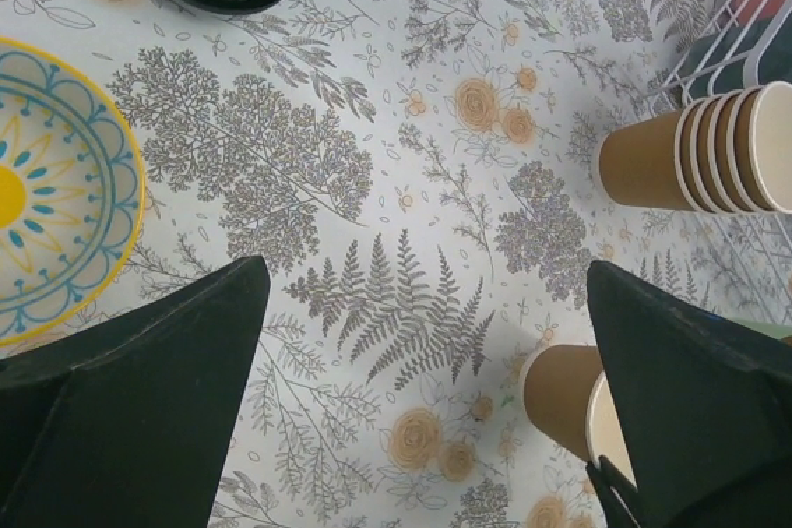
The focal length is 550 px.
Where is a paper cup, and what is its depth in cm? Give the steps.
Pixel: (778, 147)
Opposite edges: (777, 83), (777, 210)
Apparent size = 210 - 83 = 127 px
Physical size ~ 8.3 cm
Depth = focal length * physical size / apparent size = 550 * 8.3 / 127 = 35.9 cm
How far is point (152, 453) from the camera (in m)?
0.091
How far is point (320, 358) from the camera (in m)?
0.334
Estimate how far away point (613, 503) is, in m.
0.284
